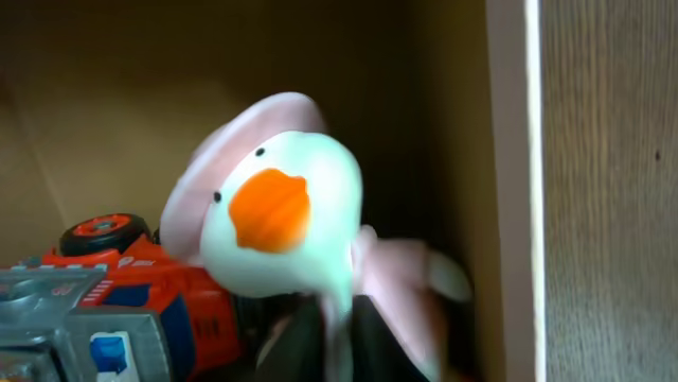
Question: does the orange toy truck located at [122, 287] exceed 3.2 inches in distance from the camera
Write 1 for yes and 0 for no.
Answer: 1

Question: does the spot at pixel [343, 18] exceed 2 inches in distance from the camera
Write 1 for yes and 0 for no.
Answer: 1

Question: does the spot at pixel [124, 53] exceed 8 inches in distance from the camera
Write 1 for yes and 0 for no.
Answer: 0

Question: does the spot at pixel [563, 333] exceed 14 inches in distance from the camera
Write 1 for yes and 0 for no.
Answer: 0

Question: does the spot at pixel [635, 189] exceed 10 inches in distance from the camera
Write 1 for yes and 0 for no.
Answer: 0

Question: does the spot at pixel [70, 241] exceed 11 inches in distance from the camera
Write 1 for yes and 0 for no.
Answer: 0

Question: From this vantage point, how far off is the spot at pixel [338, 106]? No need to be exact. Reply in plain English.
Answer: Depth: 6 inches.

